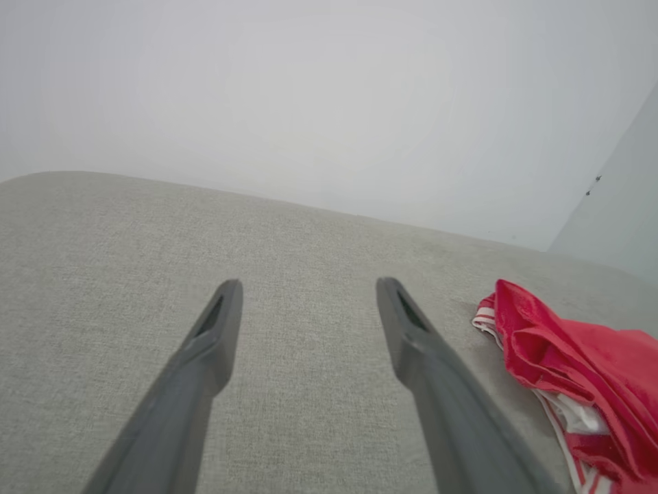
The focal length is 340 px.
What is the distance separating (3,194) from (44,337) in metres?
0.266

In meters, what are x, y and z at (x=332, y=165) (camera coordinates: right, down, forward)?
(0.008, -0.161, 0.659)

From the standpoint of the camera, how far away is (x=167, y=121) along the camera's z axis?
572mm

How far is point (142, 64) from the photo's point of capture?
52.2cm

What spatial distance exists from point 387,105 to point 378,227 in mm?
270

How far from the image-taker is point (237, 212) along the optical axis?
428mm

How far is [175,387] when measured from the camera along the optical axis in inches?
2.72

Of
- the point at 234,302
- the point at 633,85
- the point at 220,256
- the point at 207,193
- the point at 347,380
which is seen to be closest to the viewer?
the point at 234,302

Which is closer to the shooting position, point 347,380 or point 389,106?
point 347,380

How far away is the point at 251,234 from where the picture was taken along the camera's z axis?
38.4 centimetres

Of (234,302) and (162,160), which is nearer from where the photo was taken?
(234,302)

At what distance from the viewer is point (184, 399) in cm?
6.8

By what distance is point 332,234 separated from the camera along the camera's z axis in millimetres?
427

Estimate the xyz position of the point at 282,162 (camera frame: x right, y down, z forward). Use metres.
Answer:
(-0.090, -0.162, 0.642)

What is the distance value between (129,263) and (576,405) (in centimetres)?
37.0

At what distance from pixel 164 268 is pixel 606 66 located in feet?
2.714

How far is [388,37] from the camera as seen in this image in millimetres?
545

